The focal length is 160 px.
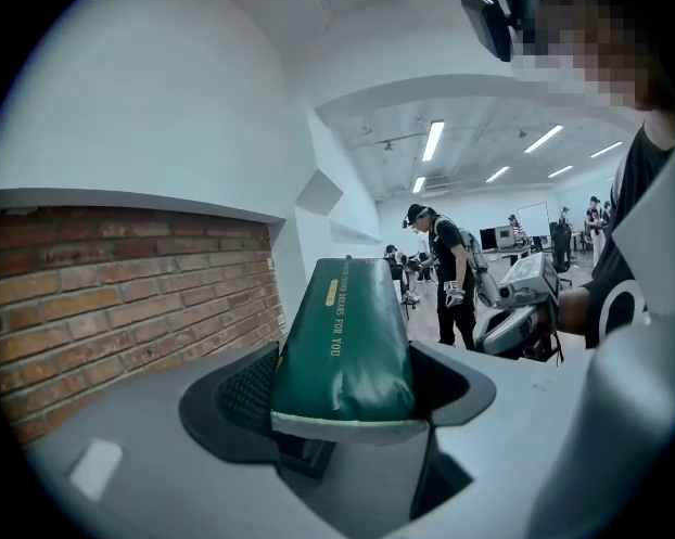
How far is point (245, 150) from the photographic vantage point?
541mm

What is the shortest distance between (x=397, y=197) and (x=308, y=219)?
4464mm

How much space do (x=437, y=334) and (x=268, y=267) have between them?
206.2 centimetres

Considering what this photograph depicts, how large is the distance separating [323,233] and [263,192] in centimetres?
47.5

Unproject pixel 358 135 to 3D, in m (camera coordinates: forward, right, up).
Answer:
(2.140, 0.325, 2.135)

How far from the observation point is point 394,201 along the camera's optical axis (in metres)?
4.428

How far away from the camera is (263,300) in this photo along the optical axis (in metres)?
0.741

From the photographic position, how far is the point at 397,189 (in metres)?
4.338

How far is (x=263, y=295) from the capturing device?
74.5cm

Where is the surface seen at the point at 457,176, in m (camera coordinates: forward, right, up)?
(3.868, 3.627, 2.839)

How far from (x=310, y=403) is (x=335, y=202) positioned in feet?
3.712

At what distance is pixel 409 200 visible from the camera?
4.291 m

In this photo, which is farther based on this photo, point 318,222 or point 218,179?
point 318,222

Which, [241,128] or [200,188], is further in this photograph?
[241,128]

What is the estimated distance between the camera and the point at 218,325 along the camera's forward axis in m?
0.512

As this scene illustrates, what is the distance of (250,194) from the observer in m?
0.570

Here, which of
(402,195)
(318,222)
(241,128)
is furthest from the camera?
(402,195)

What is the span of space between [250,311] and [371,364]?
2.361 feet

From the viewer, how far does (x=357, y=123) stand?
1871 mm

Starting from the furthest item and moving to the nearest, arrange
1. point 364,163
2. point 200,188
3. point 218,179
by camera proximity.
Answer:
point 364,163 > point 218,179 > point 200,188

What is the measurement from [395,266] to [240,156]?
2.445 metres

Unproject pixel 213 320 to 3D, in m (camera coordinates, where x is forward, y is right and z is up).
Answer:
(0.496, -0.446, -0.184)
